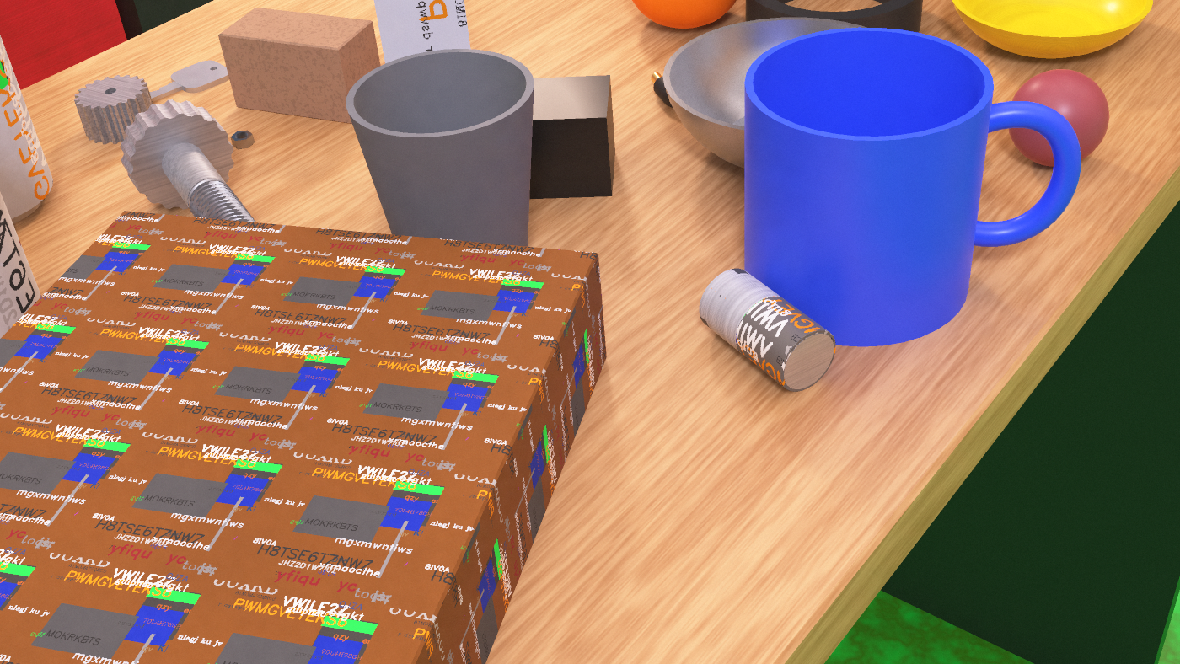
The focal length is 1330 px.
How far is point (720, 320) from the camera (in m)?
0.502
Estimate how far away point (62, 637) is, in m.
0.356
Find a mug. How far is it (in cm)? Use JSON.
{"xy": [883, 198], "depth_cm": 46.9}
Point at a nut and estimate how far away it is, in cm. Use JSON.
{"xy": [242, 139], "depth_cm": 66.6}
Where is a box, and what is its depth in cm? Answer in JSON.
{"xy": [297, 61], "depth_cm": 67.0}
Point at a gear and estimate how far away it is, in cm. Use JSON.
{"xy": [111, 107], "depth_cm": 67.2}
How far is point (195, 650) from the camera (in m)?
0.349
